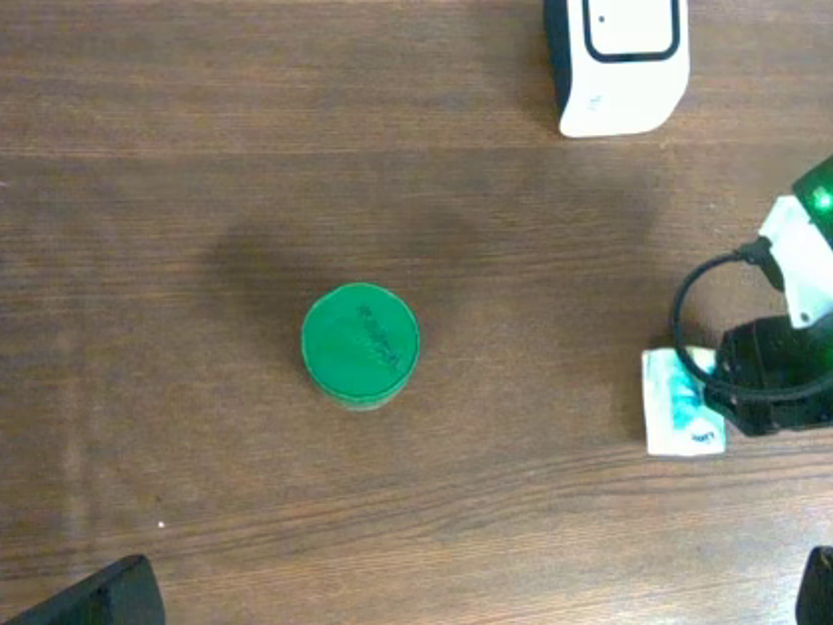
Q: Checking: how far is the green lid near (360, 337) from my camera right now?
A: About 36 centimetres
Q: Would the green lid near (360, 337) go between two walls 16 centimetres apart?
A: Yes
